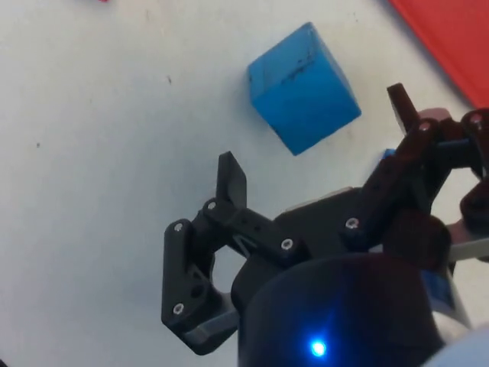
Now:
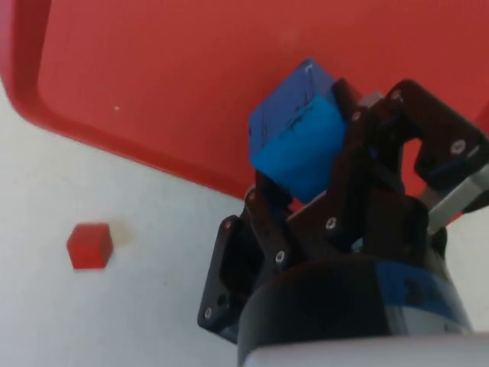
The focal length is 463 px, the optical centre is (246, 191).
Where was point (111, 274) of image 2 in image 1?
[99, 50]
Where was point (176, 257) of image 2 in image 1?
[210, 53]
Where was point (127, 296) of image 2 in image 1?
[108, 95]
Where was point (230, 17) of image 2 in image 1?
out of view
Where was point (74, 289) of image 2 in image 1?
[29, 56]
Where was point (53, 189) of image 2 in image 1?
out of view
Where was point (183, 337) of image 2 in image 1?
[160, 187]
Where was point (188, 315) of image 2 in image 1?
[182, 154]
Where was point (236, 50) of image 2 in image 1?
out of view
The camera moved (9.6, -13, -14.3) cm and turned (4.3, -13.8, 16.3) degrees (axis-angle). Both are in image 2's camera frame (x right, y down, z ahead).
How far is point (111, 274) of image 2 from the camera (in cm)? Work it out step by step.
Match in image 1: (99, 50)
Lens distortion: small
Without the rotation = (99, 50) rotated by (-4.3, 13.8, -16.3) degrees = (189, 121)
Shift in y = 121 − 274 = -153 px
Pixels from centre = 121 − 191 = -70 px
Depth = (focal length × move down − pixels from centre × move ahead) ÷ shift = (463 × (-13) − (-70) × (-14.3)) ÷ (-153) = (-6019 − 1001) ÷ (-153) = -7020 ÷ (-153) = 45.9 cm
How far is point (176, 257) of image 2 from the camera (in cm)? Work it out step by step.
Match in image 1: (210, 53)
Lens distortion: small
Without the rotation = (210, 53) rotated by (-4.3, 13.8, -16.3) degrees = (288, 89)
Shift in y = 89 − 257 = -168 px
Pixels from centre = 89 − 191 = -102 px
Depth = (focal length × move down − pixels from centre × move ahead) ÷ shift = (463 × (-13) − (-102) × (-14.3)) ÷ (-168) = (-6019 − 1458.6) ÷ (-168) = -7477.6 ÷ (-168) = 44.5 cm
